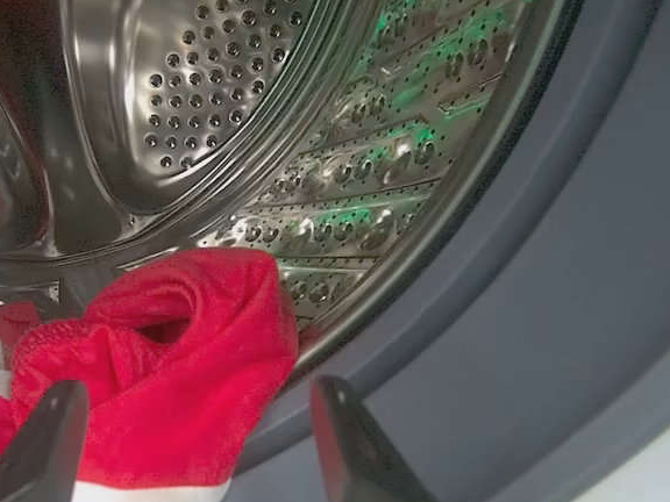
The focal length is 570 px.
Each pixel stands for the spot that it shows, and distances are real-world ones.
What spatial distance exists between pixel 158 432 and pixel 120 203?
293mm

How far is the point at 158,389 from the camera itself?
175 millimetres

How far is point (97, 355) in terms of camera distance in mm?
182

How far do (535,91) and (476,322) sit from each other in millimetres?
62

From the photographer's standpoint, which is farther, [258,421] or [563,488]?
[258,421]

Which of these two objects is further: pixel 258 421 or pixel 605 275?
pixel 258 421

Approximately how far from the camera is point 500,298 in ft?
0.537

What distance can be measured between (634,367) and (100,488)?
0.146 m

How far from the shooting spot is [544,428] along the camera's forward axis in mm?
139

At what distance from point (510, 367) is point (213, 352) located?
87 millimetres

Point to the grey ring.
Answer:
[615, 245]

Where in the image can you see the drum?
(211,70)

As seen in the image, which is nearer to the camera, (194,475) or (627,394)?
(627,394)

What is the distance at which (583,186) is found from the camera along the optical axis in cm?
15.0

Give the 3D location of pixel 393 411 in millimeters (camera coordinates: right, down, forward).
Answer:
(17, 48, 174)

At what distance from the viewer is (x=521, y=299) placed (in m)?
0.158

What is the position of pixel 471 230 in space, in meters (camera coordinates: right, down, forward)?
(0.037, -0.005, 0.174)

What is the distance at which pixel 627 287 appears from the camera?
0.133m

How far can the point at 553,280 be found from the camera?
15.2 cm
